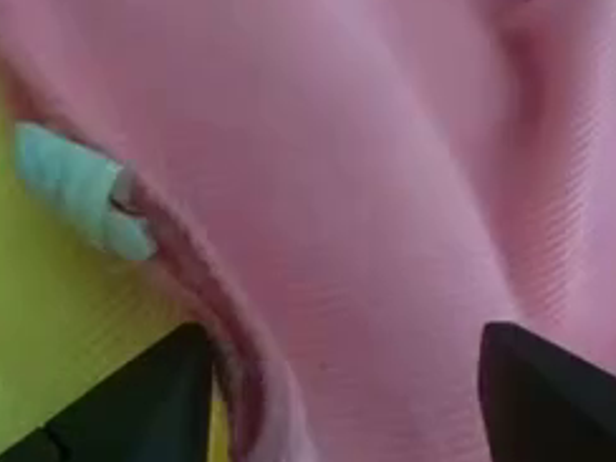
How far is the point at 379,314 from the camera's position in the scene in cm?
13.0

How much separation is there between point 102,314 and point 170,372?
0.046 meters

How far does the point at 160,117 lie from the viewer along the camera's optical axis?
131 mm

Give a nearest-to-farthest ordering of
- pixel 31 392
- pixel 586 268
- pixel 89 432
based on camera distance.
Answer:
pixel 89 432 < pixel 31 392 < pixel 586 268

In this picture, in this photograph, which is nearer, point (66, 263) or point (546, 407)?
point (546, 407)

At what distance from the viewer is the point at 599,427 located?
7.7cm

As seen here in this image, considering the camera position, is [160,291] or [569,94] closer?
[160,291]

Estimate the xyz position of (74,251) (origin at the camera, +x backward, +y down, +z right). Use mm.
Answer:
(-131, 3, -38)

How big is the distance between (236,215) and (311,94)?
24 mm

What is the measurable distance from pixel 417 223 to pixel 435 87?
59 millimetres

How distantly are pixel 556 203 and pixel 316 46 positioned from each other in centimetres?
7.3

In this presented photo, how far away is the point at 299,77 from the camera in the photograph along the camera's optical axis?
135mm

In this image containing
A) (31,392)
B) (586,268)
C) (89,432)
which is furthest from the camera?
(586,268)

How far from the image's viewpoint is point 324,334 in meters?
0.129

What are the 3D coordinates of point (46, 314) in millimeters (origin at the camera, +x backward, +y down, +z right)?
(-125, 13, -40)

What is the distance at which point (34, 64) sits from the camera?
12.9 cm

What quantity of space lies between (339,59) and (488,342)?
57 mm

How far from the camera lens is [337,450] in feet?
0.421

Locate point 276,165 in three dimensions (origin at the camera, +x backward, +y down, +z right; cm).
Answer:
(-13.1, -1.1, -0.5)

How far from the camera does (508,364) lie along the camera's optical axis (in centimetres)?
9.7

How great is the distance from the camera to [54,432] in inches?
2.86
